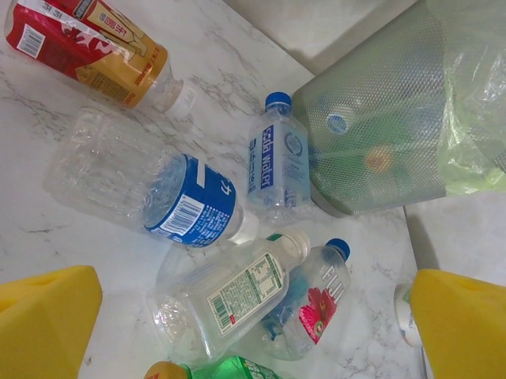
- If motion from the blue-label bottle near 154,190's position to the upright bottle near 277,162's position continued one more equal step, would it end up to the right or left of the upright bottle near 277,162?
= right
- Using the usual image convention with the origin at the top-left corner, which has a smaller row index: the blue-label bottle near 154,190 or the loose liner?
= the loose liner
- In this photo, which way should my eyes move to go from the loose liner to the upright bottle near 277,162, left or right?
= left
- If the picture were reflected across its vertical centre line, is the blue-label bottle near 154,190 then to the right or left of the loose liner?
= right
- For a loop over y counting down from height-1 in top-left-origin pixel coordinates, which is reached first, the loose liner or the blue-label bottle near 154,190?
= the blue-label bottle
